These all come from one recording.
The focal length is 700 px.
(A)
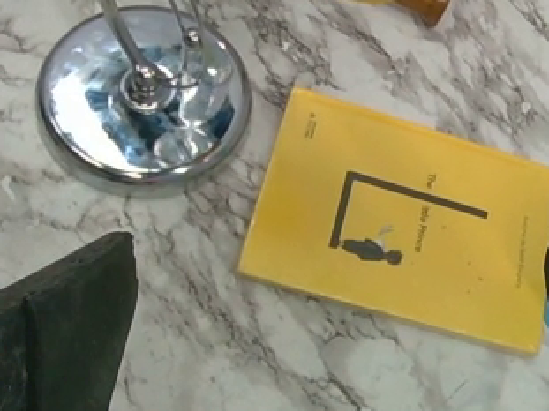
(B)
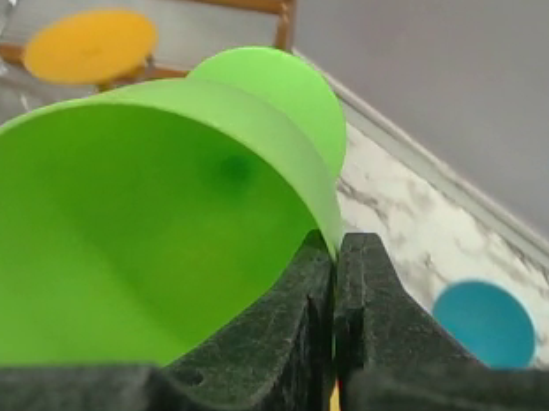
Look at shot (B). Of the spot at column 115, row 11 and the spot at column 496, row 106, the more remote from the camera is the spot at column 496, row 106.
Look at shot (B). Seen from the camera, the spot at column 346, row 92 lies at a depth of 86.6 cm.
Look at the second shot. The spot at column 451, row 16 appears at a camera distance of 68.1 cm.
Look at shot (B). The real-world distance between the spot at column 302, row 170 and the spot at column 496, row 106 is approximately 60.9 cm.
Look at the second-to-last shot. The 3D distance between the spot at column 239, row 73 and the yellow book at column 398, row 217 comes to 15.7 cm.
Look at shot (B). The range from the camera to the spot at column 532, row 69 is 64.4 cm.
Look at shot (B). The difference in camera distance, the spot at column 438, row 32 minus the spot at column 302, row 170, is 55.6 cm.
